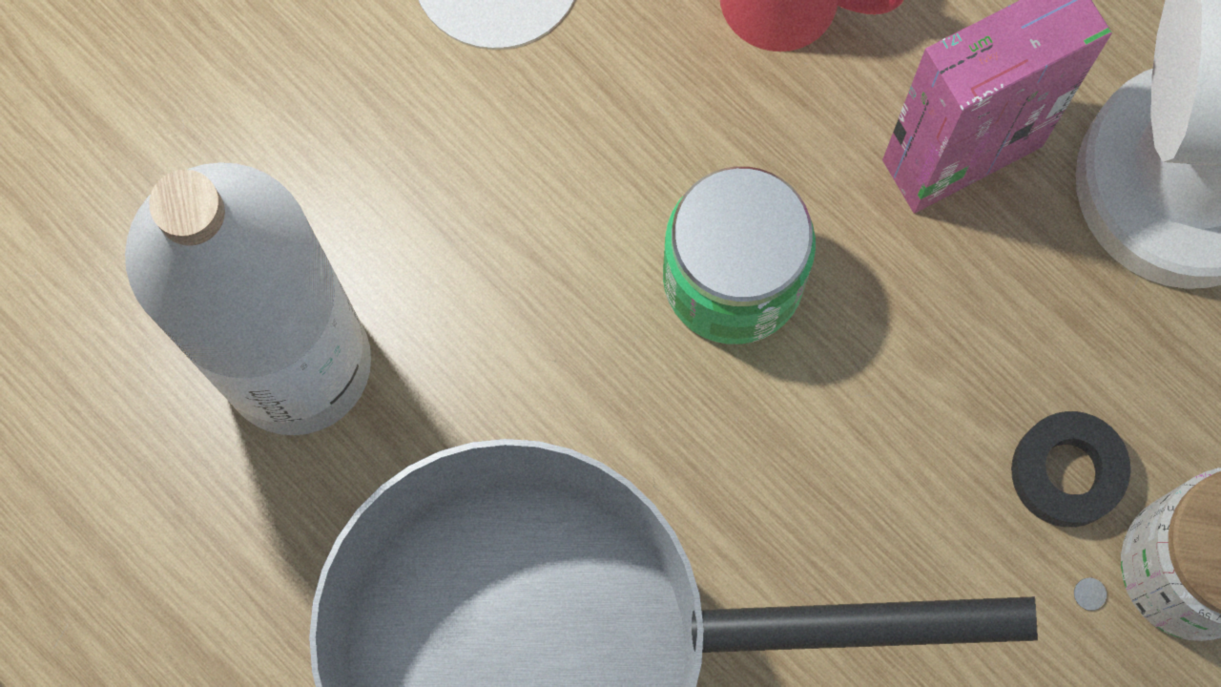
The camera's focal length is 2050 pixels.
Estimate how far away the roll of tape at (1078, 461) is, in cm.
117.4
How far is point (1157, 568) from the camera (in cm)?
108.3
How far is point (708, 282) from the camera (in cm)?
110.5
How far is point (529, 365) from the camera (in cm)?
119.2
